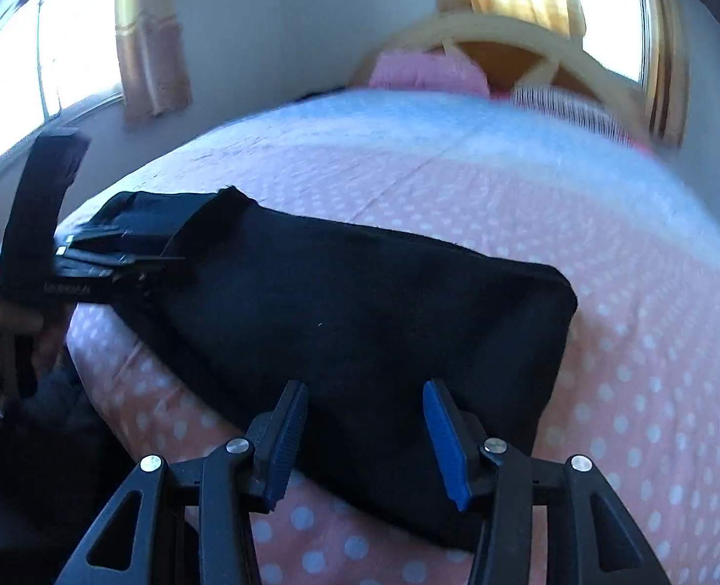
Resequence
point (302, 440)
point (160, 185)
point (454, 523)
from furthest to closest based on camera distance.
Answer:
point (160, 185)
point (302, 440)
point (454, 523)

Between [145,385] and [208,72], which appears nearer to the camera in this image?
[145,385]

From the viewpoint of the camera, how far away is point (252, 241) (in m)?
0.198

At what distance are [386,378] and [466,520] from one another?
2.58 inches

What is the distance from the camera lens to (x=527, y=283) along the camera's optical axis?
13.8 centimetres

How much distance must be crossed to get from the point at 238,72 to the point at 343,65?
71.3 cm

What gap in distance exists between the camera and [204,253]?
0.203 metres

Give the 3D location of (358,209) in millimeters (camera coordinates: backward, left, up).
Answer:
(-270, 2, 75)

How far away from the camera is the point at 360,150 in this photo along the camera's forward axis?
0.421 m

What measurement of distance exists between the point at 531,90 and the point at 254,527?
1750 millimetres

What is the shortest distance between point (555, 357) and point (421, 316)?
0.066 m

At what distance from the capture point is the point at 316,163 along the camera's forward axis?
389 mm

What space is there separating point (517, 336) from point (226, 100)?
200.4cm

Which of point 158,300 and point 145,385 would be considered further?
point 158,300

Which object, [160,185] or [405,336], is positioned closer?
[405,336]

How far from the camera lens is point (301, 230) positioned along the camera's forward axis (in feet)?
0.641

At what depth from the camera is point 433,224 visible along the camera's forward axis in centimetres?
23.6

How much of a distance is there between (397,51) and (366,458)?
6.810 feet

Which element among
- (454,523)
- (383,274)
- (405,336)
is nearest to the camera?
(454,523)

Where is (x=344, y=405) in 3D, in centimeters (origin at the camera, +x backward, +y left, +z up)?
(-11.5, 0.6, -4.5)

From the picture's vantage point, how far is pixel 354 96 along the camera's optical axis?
3.504ft

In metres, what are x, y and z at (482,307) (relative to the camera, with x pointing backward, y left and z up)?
(-0.133, -0.057, -0.006)

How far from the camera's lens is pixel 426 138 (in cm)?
47.2
